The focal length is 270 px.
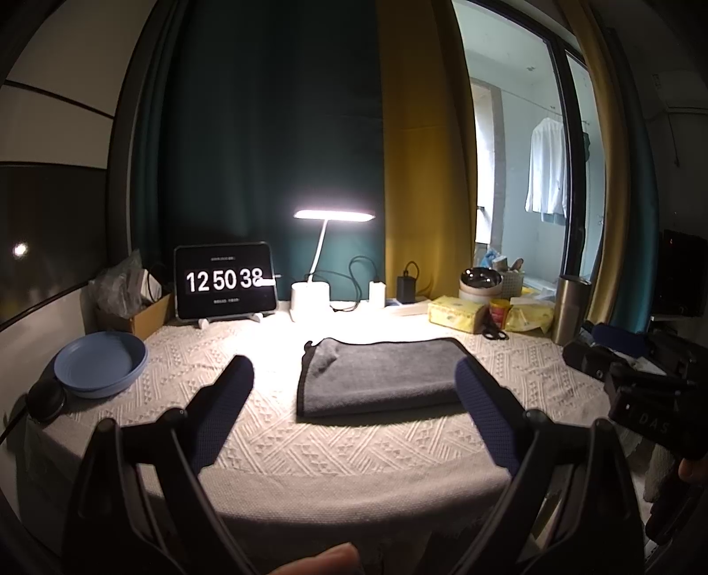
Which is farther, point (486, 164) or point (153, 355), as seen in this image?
point (486, 164)

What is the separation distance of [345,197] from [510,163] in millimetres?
2273

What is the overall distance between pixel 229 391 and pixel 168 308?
22.93 inches

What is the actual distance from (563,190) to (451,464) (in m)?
1.969

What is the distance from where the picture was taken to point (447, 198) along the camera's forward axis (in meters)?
0.650

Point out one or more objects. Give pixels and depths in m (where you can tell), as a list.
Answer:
- blue bowl (102, 365)
- dark grey towel (381, 376): 0.402 m
- tablet clock (226, 281): 0.593 m

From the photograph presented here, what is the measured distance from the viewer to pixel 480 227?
241.2cm

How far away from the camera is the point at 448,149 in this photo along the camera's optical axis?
604mm

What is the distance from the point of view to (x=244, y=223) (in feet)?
2.107

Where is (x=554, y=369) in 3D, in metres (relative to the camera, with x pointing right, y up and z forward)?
(0.381, -0.157, 0.389)

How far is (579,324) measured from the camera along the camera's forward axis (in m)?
0.438

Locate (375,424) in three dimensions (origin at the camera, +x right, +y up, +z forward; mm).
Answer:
(29, -174, 309)

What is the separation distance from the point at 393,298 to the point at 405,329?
0.575ft

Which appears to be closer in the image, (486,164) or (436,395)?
(436,395)

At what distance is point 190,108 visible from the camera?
1.622 ft

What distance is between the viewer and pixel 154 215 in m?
0.553

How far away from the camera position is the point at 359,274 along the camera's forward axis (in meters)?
0.715

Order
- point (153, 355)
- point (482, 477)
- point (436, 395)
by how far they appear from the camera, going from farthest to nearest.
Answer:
1. point (153, 355)
2. point (436, 395)
3. point (482, 477)
